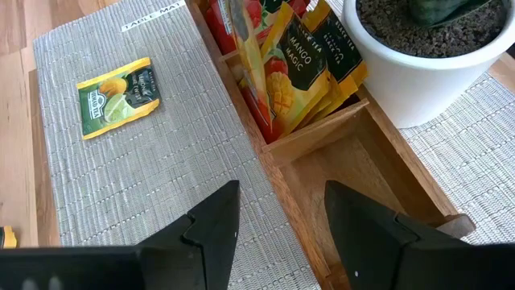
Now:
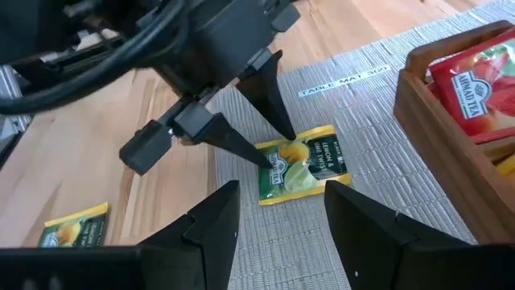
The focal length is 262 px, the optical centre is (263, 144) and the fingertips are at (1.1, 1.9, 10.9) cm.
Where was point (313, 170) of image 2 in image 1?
[130, 99]
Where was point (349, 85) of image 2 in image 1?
[169, 14]
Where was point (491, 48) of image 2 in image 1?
out of view
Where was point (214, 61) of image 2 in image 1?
out of view
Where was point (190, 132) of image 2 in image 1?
out of view
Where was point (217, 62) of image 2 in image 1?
out of view
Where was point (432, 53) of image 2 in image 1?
out of view
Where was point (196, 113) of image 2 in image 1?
out of view
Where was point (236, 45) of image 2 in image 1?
out of view
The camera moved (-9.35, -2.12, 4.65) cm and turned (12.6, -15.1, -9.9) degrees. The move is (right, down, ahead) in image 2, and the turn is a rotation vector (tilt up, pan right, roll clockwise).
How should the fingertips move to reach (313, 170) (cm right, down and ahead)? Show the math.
In image 1: (130, 99)
Lens distortion: small
Without the rotation = (130, 99) rotated by (-12.6, 15.1, 9.9) degrees = (214, 144)
Shift in x = 214 - 313 = -99 px
Pixels from centre = 214 - 263 = -49 px
Depth = (focal length × move right - pixels from centre × move ahead) / shift = (262 × (-9.35) - (-49) × 4.65) / (-99) = (-2449.7 - (-227.85)) / (-99) = -2221.85 / (-99) = 22.4 cm
Right of the camera = (x - centre x) × depth / focal length = (313 - 263) × 22.4 / 262 = 4.3 cm
Down from the camera = (y - centre y) × depth / focal length = (170 - 144) × 22.4 / 262 = 2.2 cm
From the fingertips = (right, down, depth) - fingertips = (4.3, 2.2, 22.4) - (1.1, 1.9, 10.9) = (3.2, 0.3, 11.5) cm
Between the fingers? no
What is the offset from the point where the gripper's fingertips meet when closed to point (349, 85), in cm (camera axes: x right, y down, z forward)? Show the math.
In image 1: (169, 14)
Lens distortion: small
Without the rotation = (169, 14) rotated by (-12.6, 15.1, 9.9) degrees = (262, 77)
Shift in x = 262 - 349 = -87 px
Pixels from centre = 262 - 263 = -1 px
Depth = (focal length × move right - pixels from centre × move ahead) / shift = (262 × (-9.35) - (-1) × 4.65) / (-87) = (-2449.7 - (-4.65)) / (-87) = -2445.05 / (-87) = 28.1 cm
Right of the camera ≈ 9.4 cm
Down from the camera ≈ -6.4 cm
From the fingertips = (right, down, depth) - fingertips = (9.4, -6.4, 28.1) - (1.1, 1.9, 10.9) = (8.3, -8.3, 17.2) cm
Between the fingers? no
